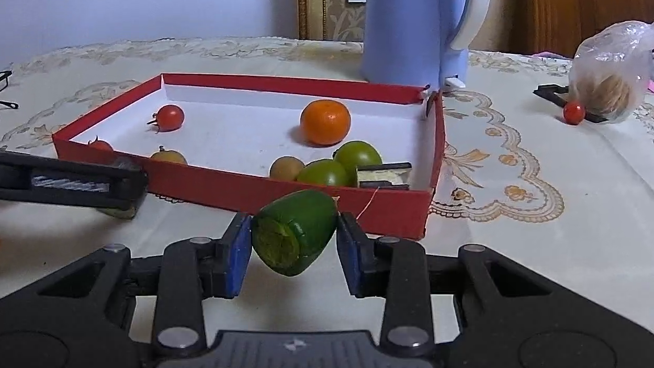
**The green chunk at pixel (291, 232) width? (Unit: cm) Tell me briefly.**
It's about 3.4 cm across.

**Pick the nearer of the green chunk at pixel (291, 232) and the small red fruit at pixel (573, 111). Tell me briefly.**
The nearer one is the green chunk.

